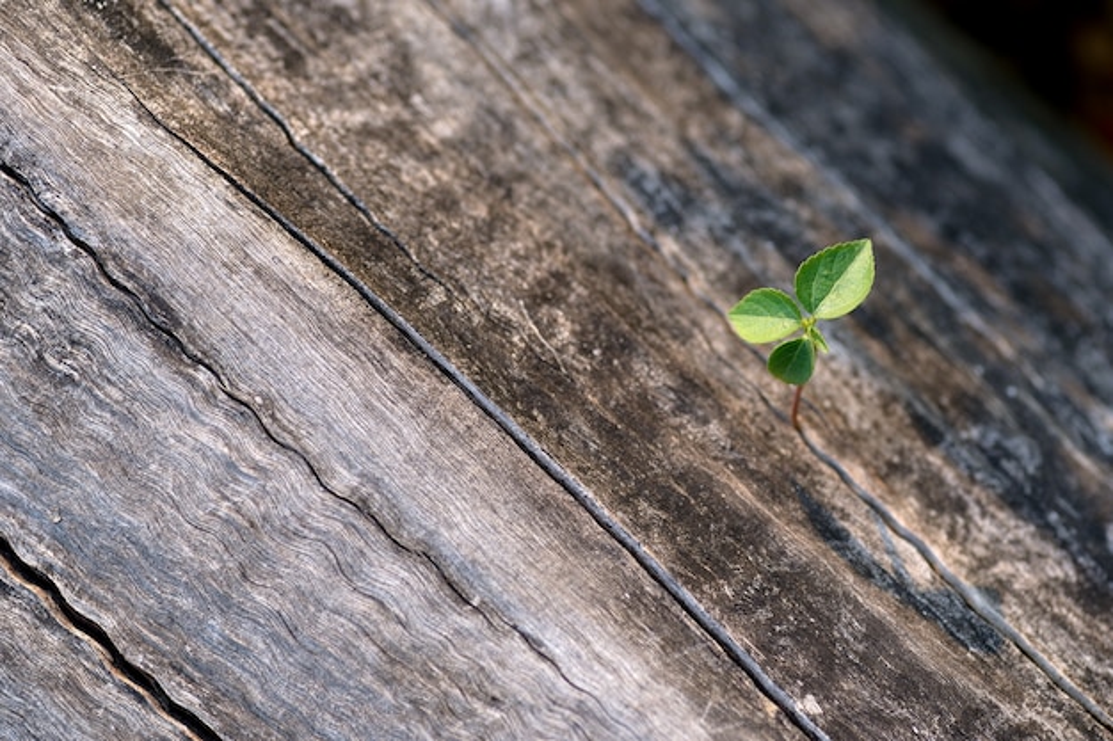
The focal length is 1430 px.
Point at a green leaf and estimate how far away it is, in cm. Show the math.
Pixel: (836, 279)
Edge pixels: (806, 308), (872, 244)
Span in the image = √((872 - 806)² + (308 - 244)²) = 92 px
Actual span ≈ 1.8 cm
Depth = focal length · actual span / span in the image = 1430 · 1.8 / 92 = 28.0 cm
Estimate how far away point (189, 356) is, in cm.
26.0
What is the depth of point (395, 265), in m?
0.279
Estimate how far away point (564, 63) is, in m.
0.345
